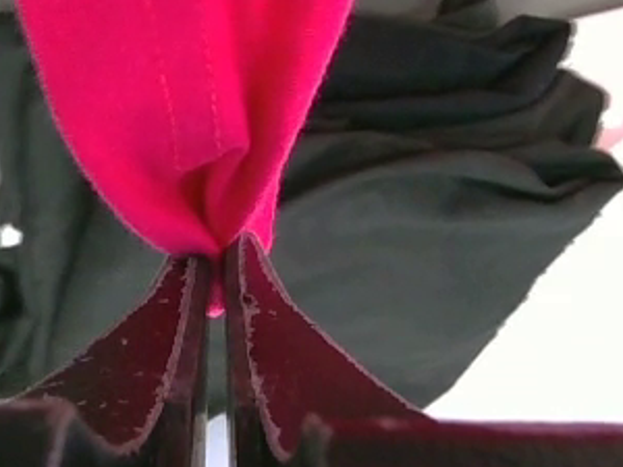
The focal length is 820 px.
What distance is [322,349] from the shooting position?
0.312ft

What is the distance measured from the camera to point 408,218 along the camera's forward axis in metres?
0.276

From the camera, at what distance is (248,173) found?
0.143m

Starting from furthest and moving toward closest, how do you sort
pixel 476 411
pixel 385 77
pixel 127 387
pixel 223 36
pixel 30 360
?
pixel 476 411 → pixel 30 360 → pixel 385 77 → pixel 223 36 → pixel 127 387

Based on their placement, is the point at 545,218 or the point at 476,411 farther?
the point at 476,411

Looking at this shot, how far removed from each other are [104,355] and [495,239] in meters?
0.230

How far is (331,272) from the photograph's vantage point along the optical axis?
0.990 ft

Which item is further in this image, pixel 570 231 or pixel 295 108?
pixel 570 231

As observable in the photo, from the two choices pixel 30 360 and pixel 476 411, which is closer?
pixel 30 360

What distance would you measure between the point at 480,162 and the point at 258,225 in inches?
5.39

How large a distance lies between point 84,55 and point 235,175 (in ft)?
0.123

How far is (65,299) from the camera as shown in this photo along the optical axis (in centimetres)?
30.9

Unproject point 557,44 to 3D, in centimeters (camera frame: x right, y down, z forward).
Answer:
(9.7, -7.5, 32.5)

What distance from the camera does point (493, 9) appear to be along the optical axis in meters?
0.313

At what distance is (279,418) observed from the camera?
0.074 m

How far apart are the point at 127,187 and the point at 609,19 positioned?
0.326 metres

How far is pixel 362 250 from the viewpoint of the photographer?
29.2cm

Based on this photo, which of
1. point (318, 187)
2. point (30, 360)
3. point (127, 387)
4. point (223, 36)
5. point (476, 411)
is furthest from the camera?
point (476, 411)

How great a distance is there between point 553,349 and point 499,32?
0.959 feet

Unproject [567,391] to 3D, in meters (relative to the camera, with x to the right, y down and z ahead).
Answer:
(0.160, 0.098, 0.541)

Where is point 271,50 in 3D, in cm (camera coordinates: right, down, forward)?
(-0.7, -3.0, 13.0)

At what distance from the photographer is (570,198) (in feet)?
0.975

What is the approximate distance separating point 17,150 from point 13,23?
4.7 centimetres
